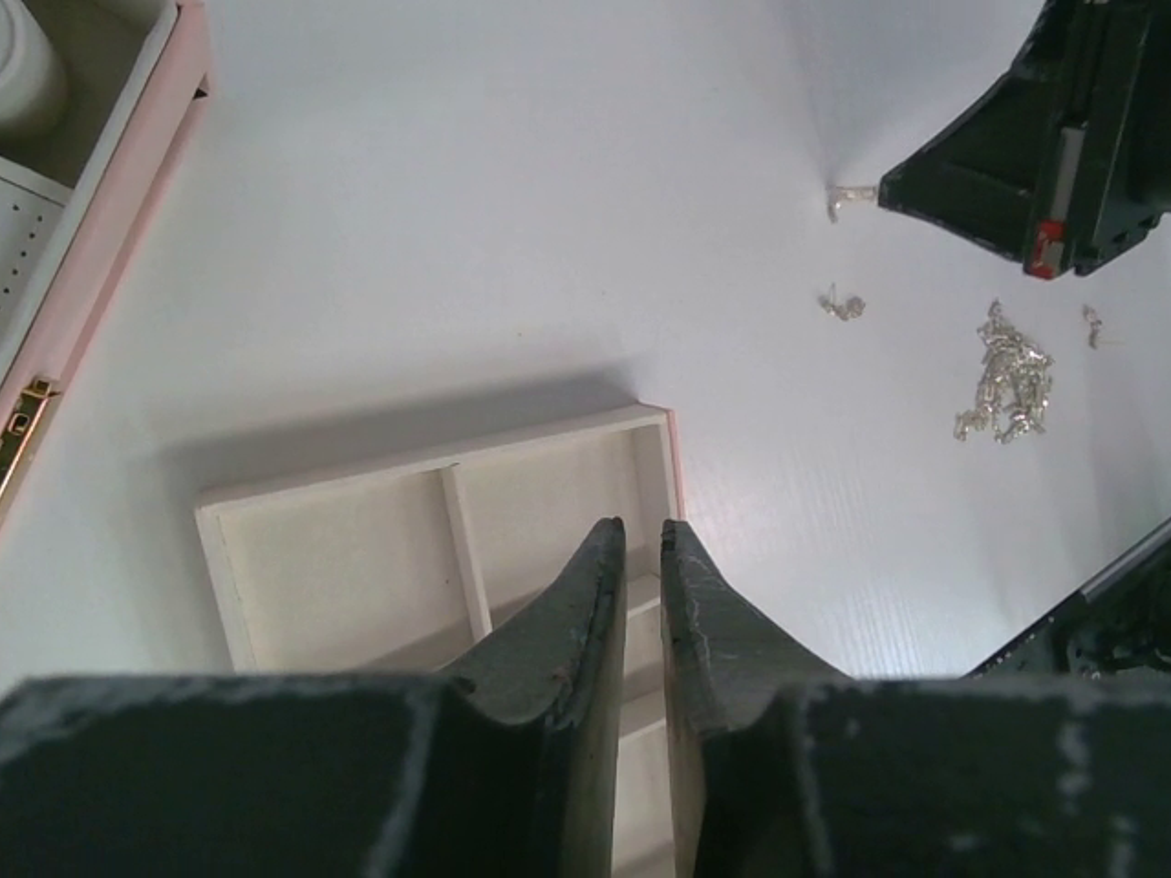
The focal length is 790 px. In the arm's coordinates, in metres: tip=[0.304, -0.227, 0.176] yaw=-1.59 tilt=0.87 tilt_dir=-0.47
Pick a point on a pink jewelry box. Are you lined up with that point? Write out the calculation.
Pink jewelry box: at (50, 202)
Spot straight below the gripper: (452, 445)
Gap right in the picture ≈ -0.102 m
Gap up in the picture ≈ 0.069 m
Picture right, in the arm's axes = (cos(yaw), sin(yaw)) = (cos(-1.59), sin(-1.59)) = (-0.019, -1.000)
Picture up, in the arm's axes = (-sin(yaw), cos(yaw)) = (1.000, -0.019)
Move = gap right · picture right + gap up · picture up = -0.102 · (-0.019, -1.000) + 0.069 · (1.000, -0.019) = (0.071, 0.101) m
Target = tip + move = (0.304, -0.227) + (0.071, 0.101) = (0.375, -0.126) m
Distance to move = √(0.071² + 0.101²) = 0.123 m
Lined up (within 0.02 m)? 0.123 ≥ 0.02, so no
